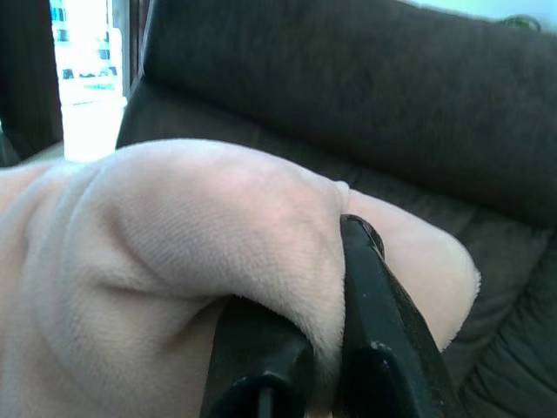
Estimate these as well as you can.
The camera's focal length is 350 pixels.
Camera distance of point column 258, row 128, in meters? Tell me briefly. Point column 258, row 128 is at a depth of 0.514 m.
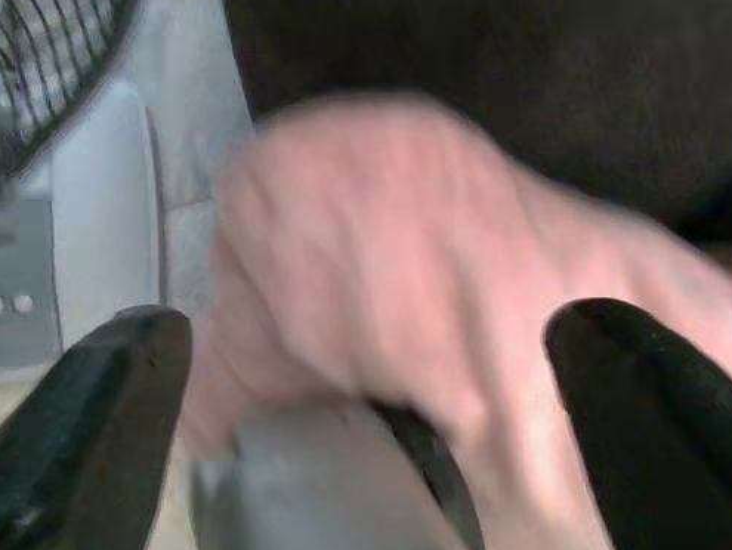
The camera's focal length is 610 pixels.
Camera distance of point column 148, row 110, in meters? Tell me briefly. Point column 148, row 110 is at a depth of 0.471 m.
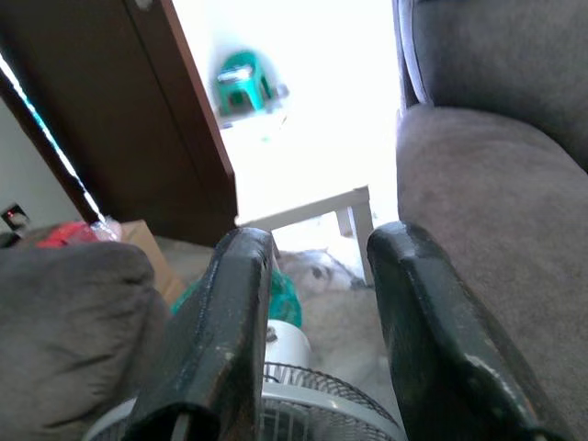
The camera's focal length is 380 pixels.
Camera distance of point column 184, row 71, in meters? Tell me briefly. Point column 184, row 71 is at a depth of 0.983 m.
